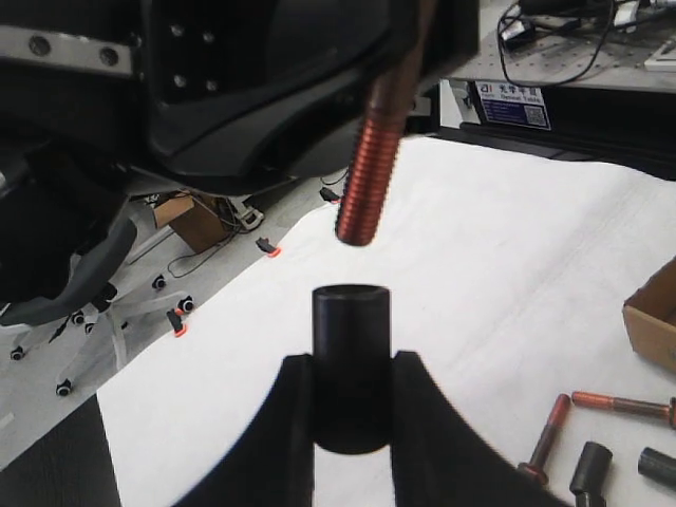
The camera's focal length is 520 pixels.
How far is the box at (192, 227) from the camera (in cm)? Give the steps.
True size ~ 28.8 cm
Edges: (175, 199), (205, 249)
Size in pixels = sqrt((205 - 175)**2 + (249 - 199)**2) = 58 px
Distance from the camera = focal length * true size / size in pixels = 520 * 28.8 / 58 = 258.2 cm
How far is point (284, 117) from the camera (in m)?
0.107
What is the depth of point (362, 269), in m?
0.607
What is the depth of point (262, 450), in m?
0.080
